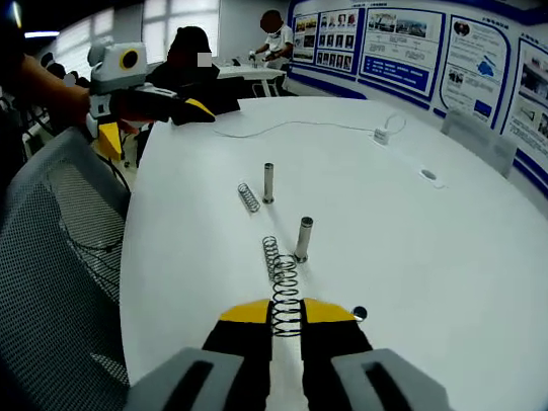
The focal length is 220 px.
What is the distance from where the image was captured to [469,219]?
28.3 cm

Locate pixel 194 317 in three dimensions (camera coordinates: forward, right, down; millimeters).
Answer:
(171, -75, 104)

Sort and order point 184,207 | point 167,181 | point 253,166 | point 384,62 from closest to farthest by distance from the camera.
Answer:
point 184,207, point 167,181, point 253,166, point 384,62

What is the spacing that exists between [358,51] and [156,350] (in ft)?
10.718

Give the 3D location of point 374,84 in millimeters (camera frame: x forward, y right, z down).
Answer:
(2188, 1258, -1549)

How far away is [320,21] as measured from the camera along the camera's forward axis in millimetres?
2544

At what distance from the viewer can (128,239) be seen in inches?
9.17

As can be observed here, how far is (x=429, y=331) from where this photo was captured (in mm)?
149

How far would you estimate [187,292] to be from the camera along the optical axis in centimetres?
19.0

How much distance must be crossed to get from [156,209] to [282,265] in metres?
0.199

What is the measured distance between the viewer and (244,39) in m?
3.472

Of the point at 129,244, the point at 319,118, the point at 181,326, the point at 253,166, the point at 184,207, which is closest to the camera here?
the point at 181,326

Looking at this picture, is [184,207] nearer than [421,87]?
Yes

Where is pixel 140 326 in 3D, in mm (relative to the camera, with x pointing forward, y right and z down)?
(152, -131, 117)

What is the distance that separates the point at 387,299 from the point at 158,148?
517mm

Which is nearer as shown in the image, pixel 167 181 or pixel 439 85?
pixel 167 181

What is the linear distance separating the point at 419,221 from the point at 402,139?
16.10 inches

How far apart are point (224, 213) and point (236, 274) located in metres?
0.097

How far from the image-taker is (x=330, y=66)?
2.798 m

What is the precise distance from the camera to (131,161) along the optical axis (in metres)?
1.924

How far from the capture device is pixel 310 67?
329.2 cm

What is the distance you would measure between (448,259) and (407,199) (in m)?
0.134

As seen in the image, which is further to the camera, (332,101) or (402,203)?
(332,101)
